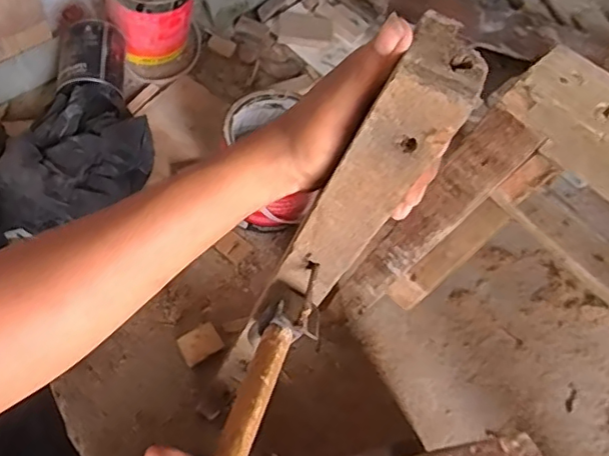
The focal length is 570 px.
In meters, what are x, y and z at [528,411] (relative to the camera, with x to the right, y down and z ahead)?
(0.274, 0.235, 0.875)

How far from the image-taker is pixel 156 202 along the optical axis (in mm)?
319

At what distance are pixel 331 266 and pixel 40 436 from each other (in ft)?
1.239

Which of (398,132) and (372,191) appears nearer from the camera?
(398,132)

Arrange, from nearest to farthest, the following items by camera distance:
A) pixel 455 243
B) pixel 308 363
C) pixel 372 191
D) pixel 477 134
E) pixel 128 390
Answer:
pixel 372 191, pixel 477 134, pixel 455 243, pixel 128 390, pixel 308 363

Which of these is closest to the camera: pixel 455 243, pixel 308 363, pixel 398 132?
pixel 398 132

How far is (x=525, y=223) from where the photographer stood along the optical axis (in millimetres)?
666

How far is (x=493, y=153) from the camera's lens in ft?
1.445

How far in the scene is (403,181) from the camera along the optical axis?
0.312 meters

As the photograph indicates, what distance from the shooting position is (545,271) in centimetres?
97.9

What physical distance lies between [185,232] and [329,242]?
92 millimetres

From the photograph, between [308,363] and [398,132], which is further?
[308,363]

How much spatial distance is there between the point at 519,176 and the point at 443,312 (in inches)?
19.17

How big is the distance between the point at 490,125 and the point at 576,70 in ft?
0.187

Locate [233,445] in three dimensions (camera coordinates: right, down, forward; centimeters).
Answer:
(-4.7, 13.3, 36.5)

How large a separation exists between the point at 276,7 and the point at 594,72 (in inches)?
30.27

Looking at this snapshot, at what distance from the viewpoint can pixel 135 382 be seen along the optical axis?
74.4 centimetres

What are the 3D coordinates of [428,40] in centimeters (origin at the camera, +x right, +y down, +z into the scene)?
(5.4, -8.8, 28.2)

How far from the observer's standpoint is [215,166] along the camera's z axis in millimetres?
333

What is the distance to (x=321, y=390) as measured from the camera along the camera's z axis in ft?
2.691

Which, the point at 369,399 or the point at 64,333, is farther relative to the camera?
the point at 369,399

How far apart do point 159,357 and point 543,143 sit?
1.779 feet

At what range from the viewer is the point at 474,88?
10.70 inches
